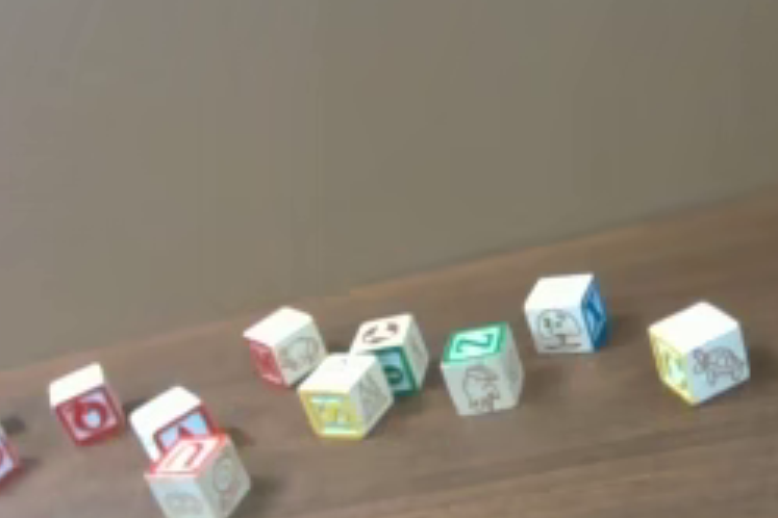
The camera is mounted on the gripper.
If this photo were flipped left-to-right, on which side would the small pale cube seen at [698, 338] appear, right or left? Left.
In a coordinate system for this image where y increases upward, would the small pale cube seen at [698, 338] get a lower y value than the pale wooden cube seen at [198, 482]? No.
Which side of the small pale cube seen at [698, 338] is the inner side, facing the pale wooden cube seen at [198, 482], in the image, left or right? Left.
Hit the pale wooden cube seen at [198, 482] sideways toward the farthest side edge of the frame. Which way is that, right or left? Right.
